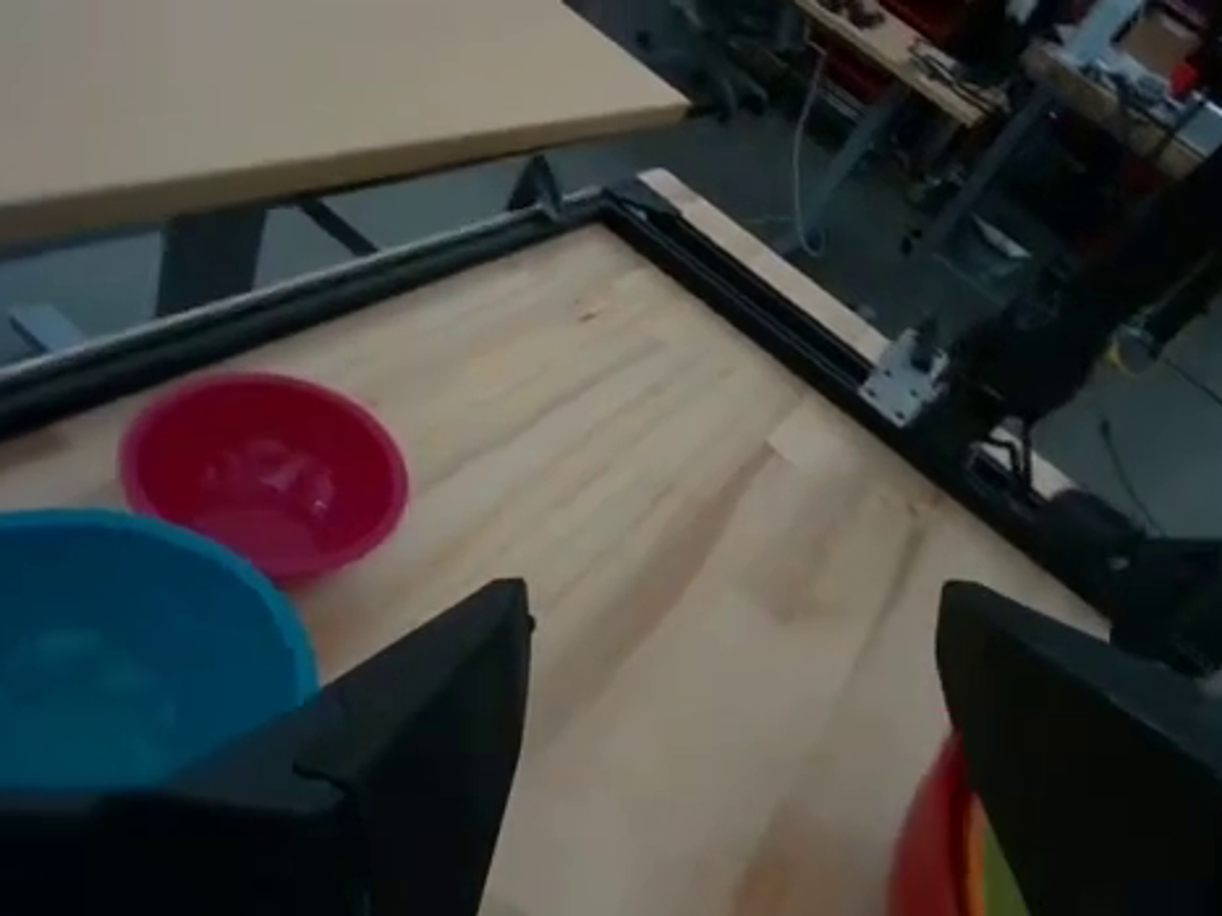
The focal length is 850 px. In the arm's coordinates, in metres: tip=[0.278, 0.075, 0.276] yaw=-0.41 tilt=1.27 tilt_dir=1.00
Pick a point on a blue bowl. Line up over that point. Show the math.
Blue bowl: at (45, 642)
Going straight down, the gripper lands: below the picture
Offset right in the picture ≈ -0.143 m
Offset up in the picture ≈ 0.126 m
Picture right, in the arm's axes = (cos(yaw), sin(yaw)) = (cos(-0.41), sin(-0.41)) = (0.917, -0.399)
Picture up, in the arm's axes = (-sin(yaw), cos(yaw)) = (0.399, 0.917)
Move = offset right × picture right + offset up × picture up = -0.143 × (0.917, -0.399) + 0.126 × (0.399, 0.917) = (-0.081, 0.173) m
New position = tip + move = (0.278, 0.075) + (-0.081, 0.173) = (0.197, 0.248) m
Distance to move = √((-0.081)² + 0.173²) = 0.191 m
Lined up before the move (within 0.02 m)? 0.191 ≥ 0.02, so no
